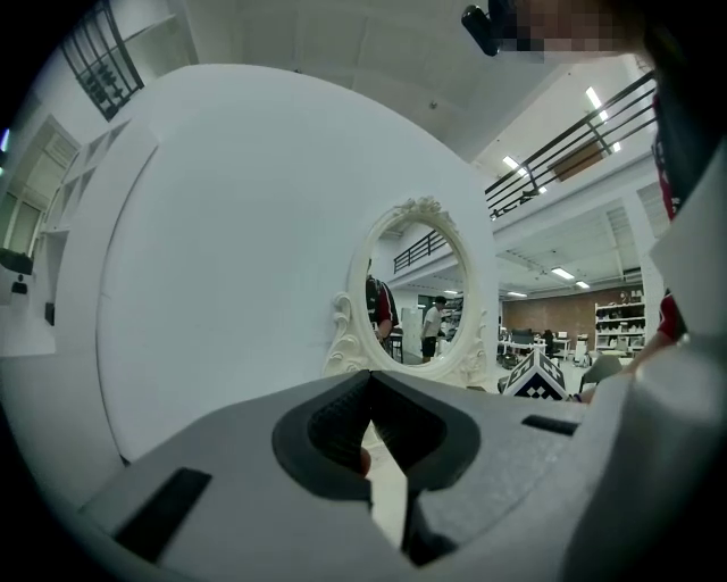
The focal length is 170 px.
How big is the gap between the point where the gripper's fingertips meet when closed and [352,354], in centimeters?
42.9

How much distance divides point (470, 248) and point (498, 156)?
5.267 meters

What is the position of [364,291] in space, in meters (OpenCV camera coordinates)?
(-0.006, 0.009, 0.542)

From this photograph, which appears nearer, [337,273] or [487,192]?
[337,273]

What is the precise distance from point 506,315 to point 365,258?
665.1 centimetres

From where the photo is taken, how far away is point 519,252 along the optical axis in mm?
2930

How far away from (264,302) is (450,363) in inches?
27.08

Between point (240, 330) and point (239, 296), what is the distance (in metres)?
0.110

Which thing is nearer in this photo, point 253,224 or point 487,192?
point 253,224

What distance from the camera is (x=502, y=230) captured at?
2.424 metres

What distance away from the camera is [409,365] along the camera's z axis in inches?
22.18

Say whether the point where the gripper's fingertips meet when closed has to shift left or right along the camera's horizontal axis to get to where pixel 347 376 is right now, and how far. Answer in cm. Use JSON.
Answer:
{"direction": "left", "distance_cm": 2.0}

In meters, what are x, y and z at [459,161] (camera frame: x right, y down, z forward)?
(0.572, -0.776, 0.832)

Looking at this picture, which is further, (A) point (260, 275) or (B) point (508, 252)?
(B) point (508, 252)

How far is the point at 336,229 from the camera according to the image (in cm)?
56.4

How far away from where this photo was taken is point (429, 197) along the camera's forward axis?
2.038 ft

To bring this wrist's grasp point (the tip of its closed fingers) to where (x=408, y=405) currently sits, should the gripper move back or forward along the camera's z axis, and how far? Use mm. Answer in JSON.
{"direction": "back", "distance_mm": 37}

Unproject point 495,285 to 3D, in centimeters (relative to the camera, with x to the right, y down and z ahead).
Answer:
(65.2, -1.4, 74.3)

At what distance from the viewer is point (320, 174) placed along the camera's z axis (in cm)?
57.2

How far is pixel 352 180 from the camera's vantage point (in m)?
0.598

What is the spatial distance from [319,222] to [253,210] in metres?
0.251

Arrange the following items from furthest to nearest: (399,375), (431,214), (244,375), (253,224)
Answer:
1. (431,214)
2. (253,224)
3. (244,375)
4. (399,375)

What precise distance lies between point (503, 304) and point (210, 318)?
7268 mm

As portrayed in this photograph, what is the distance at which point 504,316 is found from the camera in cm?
498.9

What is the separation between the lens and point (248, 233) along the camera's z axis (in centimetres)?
50.9

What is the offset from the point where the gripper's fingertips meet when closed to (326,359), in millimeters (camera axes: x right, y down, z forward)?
(-126, 161, 377)

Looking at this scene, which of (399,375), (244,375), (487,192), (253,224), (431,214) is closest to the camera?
(399,375)
